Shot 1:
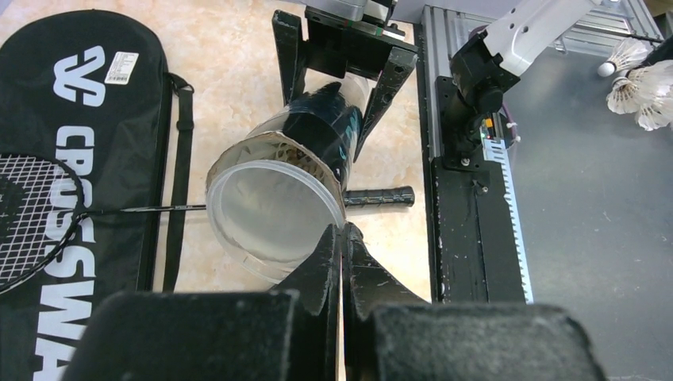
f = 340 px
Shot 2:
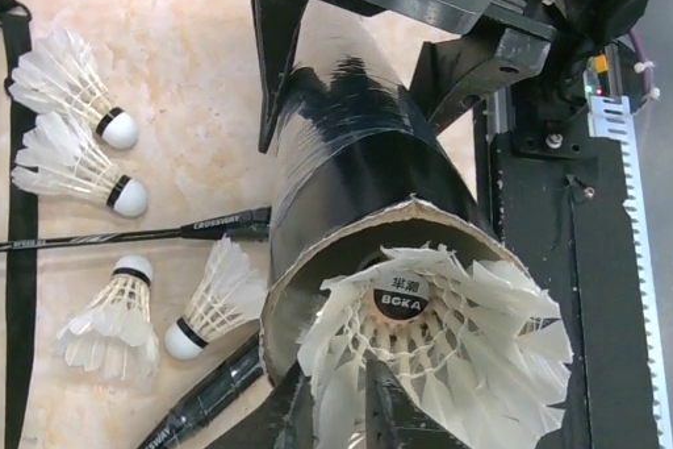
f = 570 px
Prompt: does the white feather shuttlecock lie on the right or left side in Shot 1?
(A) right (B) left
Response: A

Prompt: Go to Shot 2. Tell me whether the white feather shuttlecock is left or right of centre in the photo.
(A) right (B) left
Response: B

